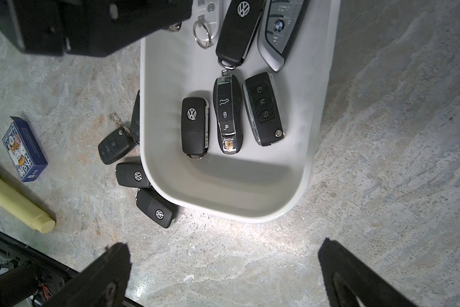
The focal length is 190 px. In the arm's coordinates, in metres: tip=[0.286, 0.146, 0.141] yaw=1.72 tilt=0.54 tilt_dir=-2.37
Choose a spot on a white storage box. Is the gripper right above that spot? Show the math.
White storage box: at (248, 185)
Spot straight below the gripper: (262, 212)
Offset right in the picture ≈ -0.016 m
Offset up in the picture ≈ 0.029 m
Picture right, in the arm's axes = (cos(yaw), sin(yaw)) = (cos(1.72), sin(1.72)) = (-0.149, 0.989)
Picture up, in the arm's axes = (-sin(yaw), cos(yaw)) = (-0.989, -0.149)
Move = offset right · picture right + offset up · picture up = -0.016 · (-0.149, 0.989) + 0.029 · (-0.989, -0.149) = (-0.026, -0.020) m
Goal = tip + move = (0.286, 0.146) + (-0.026, -0.020) = (0.260, 0.126) m
Length of the move = √((-0.026)² + (-0.020)²) = 0.033 m
Lined up (within 0.02 m)? 0.033 ≥ 0.02, so no
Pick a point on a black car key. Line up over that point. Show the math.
Black car key: at (258, 87)
Spot straight below the gripper: (262, 212)
Offset right in the picture ≈ -0.002 m
Offset up in the picture ≈ 0.127 m
Picture right, in the arm's axes = (cos(yaw), sin(yaw)) = (cos(1.72), sin(1.72)) = (-0.149, 0.989)
Picture up, in the arm's axes = (-sin(yaw), cos(yaw)) = (-0.989, -0.149)
Move = offset right · picture right + offset up · picture up = -0.002 · (-0.149, 0.989) + 0.127 · (-0.989, -0.149) = (-0.125, -0.021) m
Goal = tip + move = (0.286, 0.146) + (-0.125, -0.021) = (0.161, 0.125) m
Length of the move = √((-0.125)² + (-0.021)²) = 0.127 m
Lined up to begin with (within 0.02 m)? 0.127 ≥ 0.02, so no
